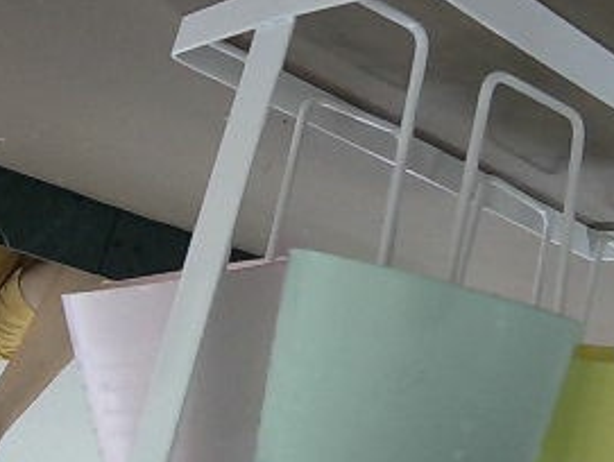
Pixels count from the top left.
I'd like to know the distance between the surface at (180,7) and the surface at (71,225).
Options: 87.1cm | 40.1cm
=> 40.1cm
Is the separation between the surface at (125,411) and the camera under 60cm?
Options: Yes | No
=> Yes
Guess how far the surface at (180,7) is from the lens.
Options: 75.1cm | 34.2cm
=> 34.2cm
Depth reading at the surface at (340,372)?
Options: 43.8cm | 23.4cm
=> 23.4cm
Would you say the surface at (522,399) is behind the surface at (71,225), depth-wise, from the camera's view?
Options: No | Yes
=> No
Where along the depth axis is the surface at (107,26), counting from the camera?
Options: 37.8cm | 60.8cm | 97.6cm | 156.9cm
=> 37.8cm
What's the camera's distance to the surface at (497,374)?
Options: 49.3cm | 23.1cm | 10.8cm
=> 23.1cm
